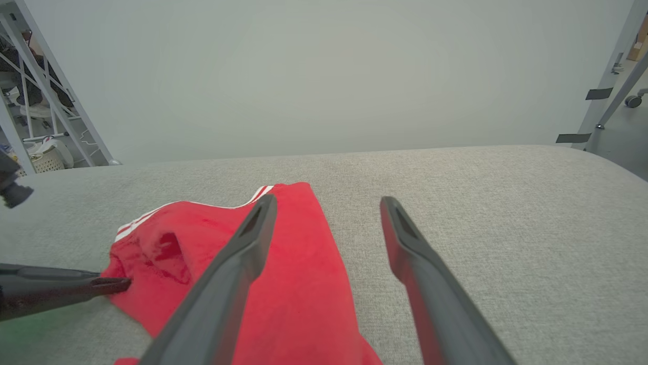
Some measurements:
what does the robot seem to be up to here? it looks like it's handling a piece of clothing, maybe to fold it or spread it out.
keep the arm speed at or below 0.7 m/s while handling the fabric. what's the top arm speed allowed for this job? the arm can go up to 0.7 m/s.
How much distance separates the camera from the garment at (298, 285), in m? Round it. around 0.18 m
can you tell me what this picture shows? a red garment with white stripes lies on a grey surface in front of a pale wall, with gripper fingers in the foreground and another dark gripper touching the cloth at the left.
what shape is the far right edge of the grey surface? it curves round in a rounded corner.
